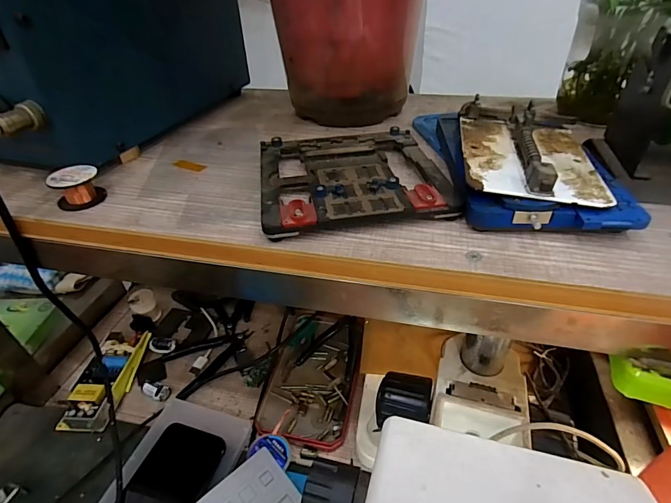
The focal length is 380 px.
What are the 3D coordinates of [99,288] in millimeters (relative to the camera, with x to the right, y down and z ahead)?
(-355, 57, 578)

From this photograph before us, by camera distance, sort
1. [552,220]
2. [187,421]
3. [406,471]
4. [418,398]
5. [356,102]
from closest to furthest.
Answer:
[406,471], [552,220], [418,398], [356,102], [187,421]

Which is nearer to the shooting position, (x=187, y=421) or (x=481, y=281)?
(x=481, y=281)

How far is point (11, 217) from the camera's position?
24.8cm

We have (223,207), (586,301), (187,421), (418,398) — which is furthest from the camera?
(187,421)

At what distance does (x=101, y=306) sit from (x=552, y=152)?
609 mm

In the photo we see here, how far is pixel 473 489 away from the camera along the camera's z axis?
0.146 meters

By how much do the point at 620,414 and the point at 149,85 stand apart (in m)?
0.505

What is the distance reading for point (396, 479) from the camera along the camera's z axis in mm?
148

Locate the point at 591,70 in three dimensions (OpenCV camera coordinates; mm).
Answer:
(221, -155, 328)

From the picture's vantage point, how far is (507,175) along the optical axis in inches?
8.79

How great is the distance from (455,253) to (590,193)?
0.083 m

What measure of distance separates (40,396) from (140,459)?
0.207 metres

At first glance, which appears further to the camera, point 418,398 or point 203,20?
point 203,20

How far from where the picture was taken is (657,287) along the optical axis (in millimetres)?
181

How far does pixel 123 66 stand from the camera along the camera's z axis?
29.0 centimetres

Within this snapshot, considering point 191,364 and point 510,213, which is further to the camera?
point 191,364

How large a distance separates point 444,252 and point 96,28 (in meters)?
0.278

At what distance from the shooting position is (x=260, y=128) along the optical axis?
0.364m

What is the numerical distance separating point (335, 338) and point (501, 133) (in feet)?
1.133

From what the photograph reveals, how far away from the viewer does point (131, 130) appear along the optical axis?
0.997 feet

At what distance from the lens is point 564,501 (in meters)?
0.145

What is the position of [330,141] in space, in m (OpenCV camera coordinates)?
(-0.004, -0.087, 0.305)
